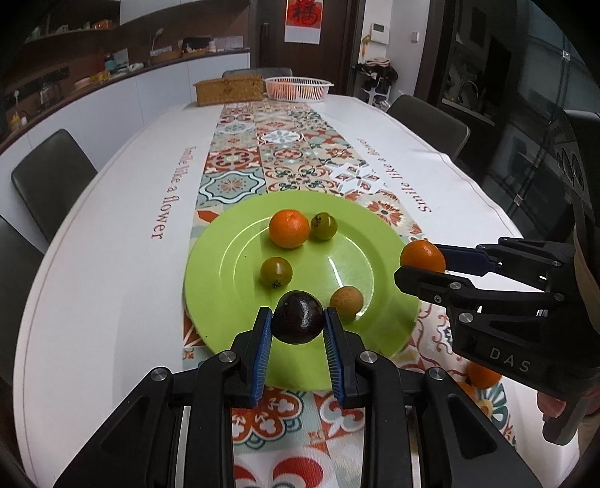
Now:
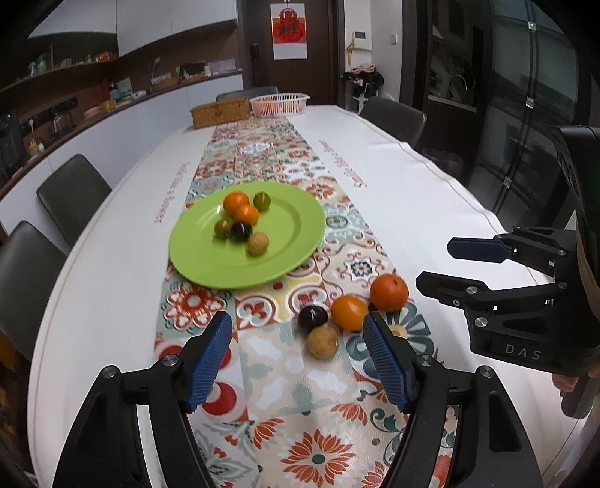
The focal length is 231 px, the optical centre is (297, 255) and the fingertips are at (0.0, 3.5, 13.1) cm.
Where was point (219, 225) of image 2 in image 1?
[271, 268]
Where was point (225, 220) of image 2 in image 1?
[279, 260]
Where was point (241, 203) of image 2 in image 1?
[300, 229]
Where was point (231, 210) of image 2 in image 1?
[284, 239]
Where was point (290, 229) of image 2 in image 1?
[371, 277]
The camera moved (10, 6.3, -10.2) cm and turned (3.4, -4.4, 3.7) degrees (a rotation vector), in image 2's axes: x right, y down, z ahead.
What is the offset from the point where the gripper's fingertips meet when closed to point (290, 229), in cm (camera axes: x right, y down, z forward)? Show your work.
In image 1: (371, 277)
Lens distortion: small
Corrected for the turn = (371, 277) rotated by (-3.4, 4.4, -3.7) degrees = (393, 286)
Shift in x = 393 − 290 = 103 px
Pixels from centre = 393 − 297 = 96 px
Depth = (focal length × move right − pixels from centre × move ahead) / shift = (231 × 10 − 96 × (-10.2)) / 103 = (2310 − (-979.2)) / 103 = 3289.2 / 103 = 31.9 cm
Right of the camera = (x − centre x) × depth / focal length = (290 − 297) × 31.9 / 231 = -1.0 cm
Down from the camera = (y − centre y) × depth / focal length = (229 − 255) × 31.9 / 231 = -3.6 cm
From the fingertips = (right, down, depth) − fingertips = (-1.0, -3.6, 31.9) − (0.0, 3.5, 13.1) = (-1.0, -7.1, 18.8) cm
Between the fingers? no
